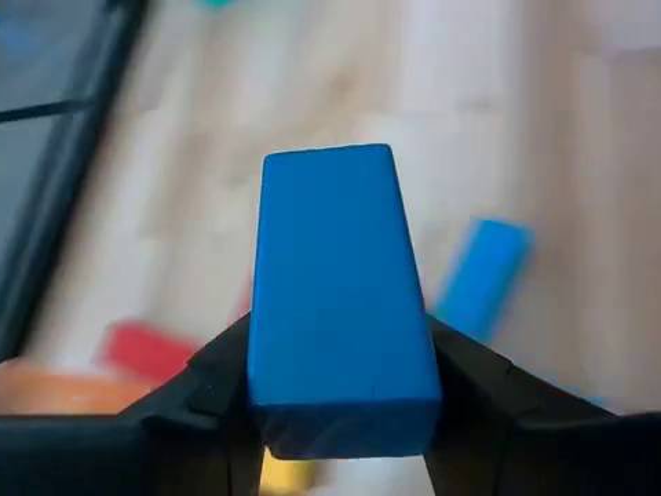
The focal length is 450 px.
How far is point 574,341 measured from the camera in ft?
0.705

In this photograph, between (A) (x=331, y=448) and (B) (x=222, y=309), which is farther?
(B) (x=222, y=309)

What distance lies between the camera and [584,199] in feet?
0.783

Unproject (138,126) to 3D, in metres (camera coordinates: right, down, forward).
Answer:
(-0.167, -0.106, 0.375)

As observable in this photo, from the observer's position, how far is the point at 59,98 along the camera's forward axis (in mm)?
2029

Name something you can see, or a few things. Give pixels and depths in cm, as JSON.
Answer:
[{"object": "blue block", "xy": [338, 298], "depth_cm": 7.9}]

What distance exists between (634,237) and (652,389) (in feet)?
0.232

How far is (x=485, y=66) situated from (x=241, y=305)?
215 millimetres

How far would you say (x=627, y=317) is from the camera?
212 millimetres

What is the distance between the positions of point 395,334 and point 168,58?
0.406 metres

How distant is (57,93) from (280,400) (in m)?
2.507

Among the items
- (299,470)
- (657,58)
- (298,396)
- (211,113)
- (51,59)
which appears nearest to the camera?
(298,396)

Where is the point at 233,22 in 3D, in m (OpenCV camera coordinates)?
(-0.086, -0.199, 0.388)

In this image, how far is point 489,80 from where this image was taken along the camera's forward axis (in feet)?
0.932

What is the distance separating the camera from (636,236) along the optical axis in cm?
22.5

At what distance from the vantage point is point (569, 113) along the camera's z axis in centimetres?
25.9

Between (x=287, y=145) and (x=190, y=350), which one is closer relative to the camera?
(x=190, y=350)

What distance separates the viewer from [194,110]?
0.360 m
